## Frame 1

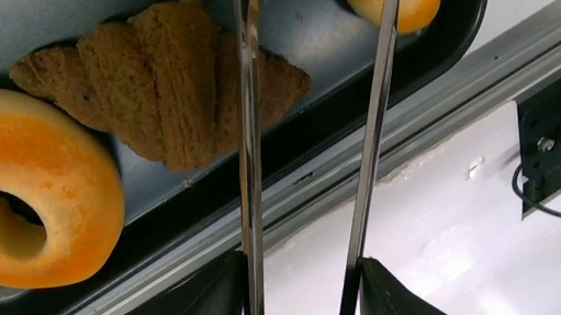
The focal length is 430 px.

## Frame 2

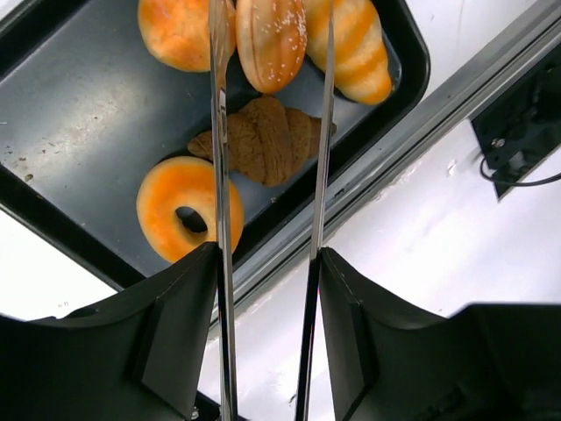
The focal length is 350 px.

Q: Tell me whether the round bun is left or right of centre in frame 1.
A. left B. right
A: A
